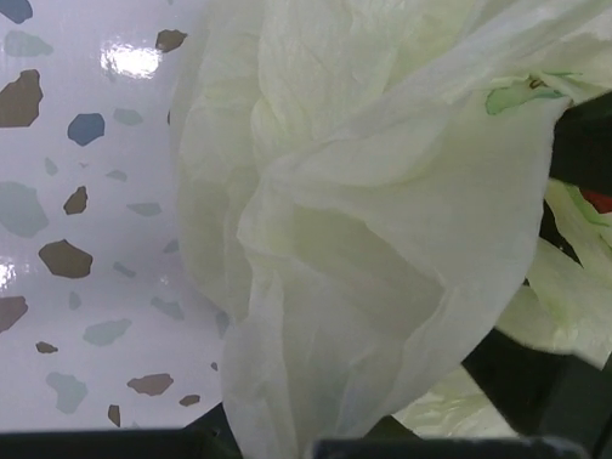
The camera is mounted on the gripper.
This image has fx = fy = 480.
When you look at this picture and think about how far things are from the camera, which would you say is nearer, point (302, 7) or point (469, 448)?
point (469, 448)
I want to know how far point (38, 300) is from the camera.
8.3 inches
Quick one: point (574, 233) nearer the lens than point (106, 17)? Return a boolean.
false
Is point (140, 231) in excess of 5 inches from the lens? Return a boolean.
true
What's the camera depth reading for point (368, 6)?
9.1 inches
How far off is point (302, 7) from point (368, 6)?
1.2 inches
